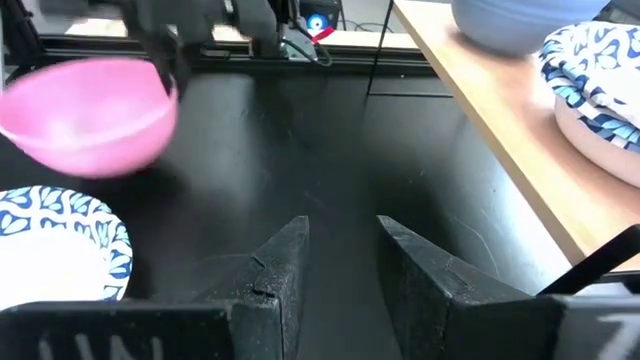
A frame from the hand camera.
Input: Does pixel (67, 29) lie beyond 1 meter of the camera?
1: No
2: Yes
Output: 1
Input: Does pixel (438, 189) lie beyond 0.7 meters of the camera?
1: Yes
2: No
Output: 2
Input: Does pixel (409, 191) lie beyond 0.2 meters of the camera?
1: No
2: Yes
Output: 2
Input: Does pixel (257, 160) lie beyond 0.2 meters of the camera?
1: No
2: Yes
Output: 2
Input: Does pixel (518, 63) lie beyond 0.2 meters of the camera?
1: Yes
2: No
Output: 1
Input: Does pixel (196, 162) lie beyond 0.2 meters of the camera?
1: Yes
2: No
Output: 1
Input: Can you tell how far pixel (167, 32) is from the camera?
1: 0.29 meters
2: 0.52 meters
Output: 1
